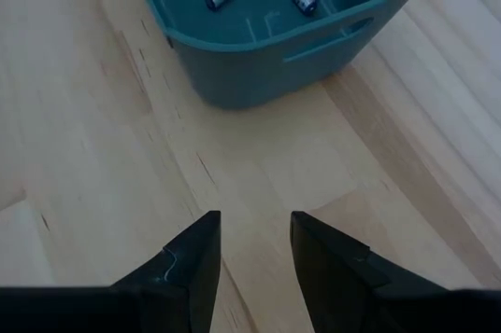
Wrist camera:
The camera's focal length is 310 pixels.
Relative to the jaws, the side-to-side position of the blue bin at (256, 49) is 0.2 centimeters to the right.
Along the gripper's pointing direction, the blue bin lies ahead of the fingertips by 3.8 centimeters.
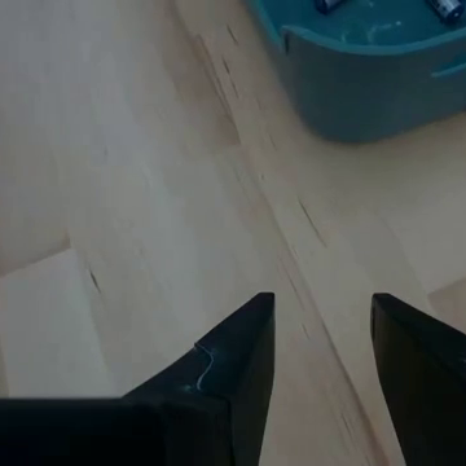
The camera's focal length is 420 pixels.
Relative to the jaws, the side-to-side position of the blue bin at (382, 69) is 2.3 centimeters to the right.
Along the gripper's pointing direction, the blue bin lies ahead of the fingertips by 5.3 centimeters.
